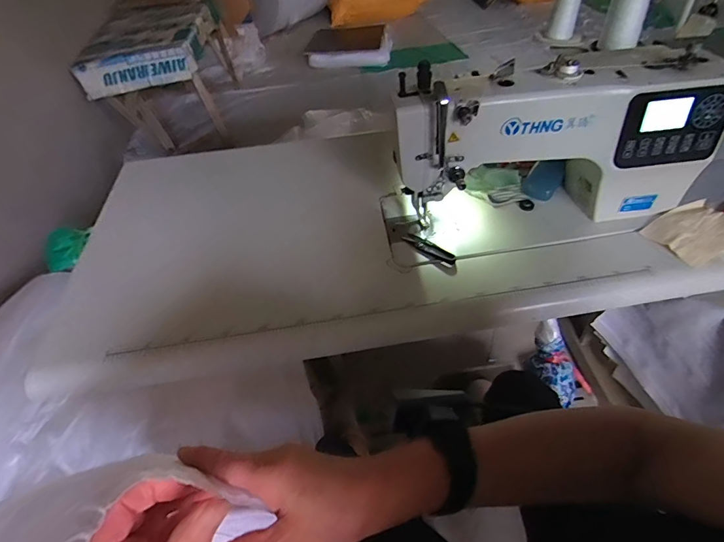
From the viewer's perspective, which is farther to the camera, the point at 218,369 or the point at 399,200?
the point at 399,200

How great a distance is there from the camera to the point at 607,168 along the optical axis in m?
0.577

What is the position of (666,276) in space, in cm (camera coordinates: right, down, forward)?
(44.5, 0.8, 58.0)

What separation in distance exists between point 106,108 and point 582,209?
7.669 feet

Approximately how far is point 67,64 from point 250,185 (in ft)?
6.117

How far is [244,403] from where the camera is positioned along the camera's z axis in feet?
3.032

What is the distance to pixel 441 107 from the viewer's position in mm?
505

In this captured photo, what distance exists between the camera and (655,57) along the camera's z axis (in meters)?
0.543

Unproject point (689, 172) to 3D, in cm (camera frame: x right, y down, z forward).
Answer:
(48.2, -14.5, 58.0)

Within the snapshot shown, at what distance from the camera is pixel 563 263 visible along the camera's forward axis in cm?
60.3

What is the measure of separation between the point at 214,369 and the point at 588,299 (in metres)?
0.530

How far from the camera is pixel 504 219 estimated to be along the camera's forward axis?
2.308 ft

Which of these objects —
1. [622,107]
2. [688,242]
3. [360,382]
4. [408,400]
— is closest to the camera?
[408,400]

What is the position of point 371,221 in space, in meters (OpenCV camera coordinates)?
(0.018, -0.086, 0.725)

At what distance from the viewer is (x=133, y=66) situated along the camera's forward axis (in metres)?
2.041

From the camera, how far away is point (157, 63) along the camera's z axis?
6.634 ft

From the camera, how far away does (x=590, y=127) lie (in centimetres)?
53.2

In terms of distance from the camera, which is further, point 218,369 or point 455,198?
point 455,198

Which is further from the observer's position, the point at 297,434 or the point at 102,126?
the point at 102,126

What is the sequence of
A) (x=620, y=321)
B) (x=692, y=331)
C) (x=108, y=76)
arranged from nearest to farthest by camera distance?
(x=692, y=331), (x=620, y=321), (x=108, y=76)

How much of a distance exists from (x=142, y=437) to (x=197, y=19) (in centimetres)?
230.0

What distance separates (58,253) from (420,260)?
0.978 metres

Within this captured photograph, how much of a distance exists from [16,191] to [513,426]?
5.968 ft
